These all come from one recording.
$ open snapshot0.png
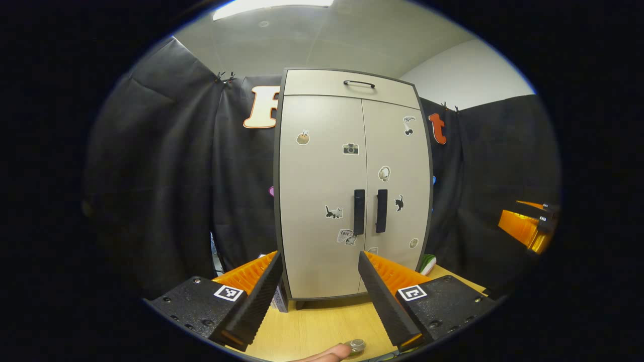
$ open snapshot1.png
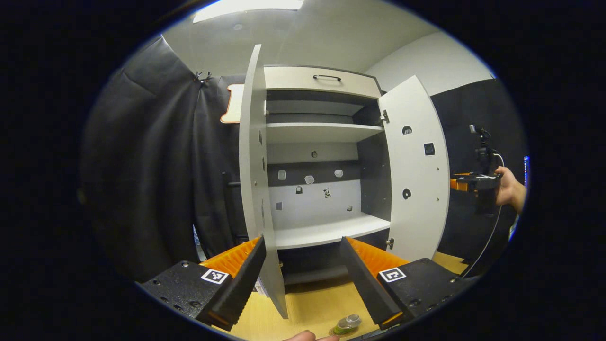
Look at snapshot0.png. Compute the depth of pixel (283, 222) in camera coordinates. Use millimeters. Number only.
412
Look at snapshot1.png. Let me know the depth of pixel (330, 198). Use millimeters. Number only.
738
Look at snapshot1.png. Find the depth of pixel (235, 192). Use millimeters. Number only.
734
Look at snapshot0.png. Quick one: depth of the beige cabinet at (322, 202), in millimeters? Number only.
419
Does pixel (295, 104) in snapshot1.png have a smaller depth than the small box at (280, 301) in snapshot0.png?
No.
